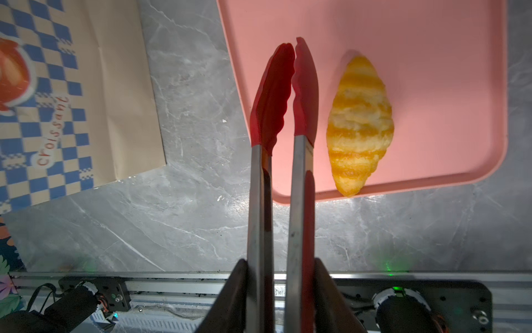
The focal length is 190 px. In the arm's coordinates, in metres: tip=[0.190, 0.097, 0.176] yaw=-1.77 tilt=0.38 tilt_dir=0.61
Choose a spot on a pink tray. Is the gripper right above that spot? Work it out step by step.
Pink tray: pixel (417, 43)
Going straight down, the gripper lands at: (276, 267)
Offset right in the image ≈ 0.104 m
Offset up in the image ≈ 0.141 m
Image right, in the arm's axes = (cos(yaw), sin(yaw)) = (cos(-1.77), sin(-1.77)) = (-0.198, -0.980)
Image up, in the arm's axes = (-sin(yaw), cos(yaw)) = (0.980, -0.198)
Move = offset right * image right + offset up * image up = 0.104 * (-0.198, -0.980) + 0.141 * (0.980, -0.198) = (0.118, -0.130) m
Target = tip + move = (0.190, 0.097) + (0.118, -0.130) = (0.308, -0.033) m
Distance to move = sqrt(0.118^2 + (-0.130)^2) = 0.176 m
Lined up (within 0.02 m)? 0.176 >= 0.02, so no
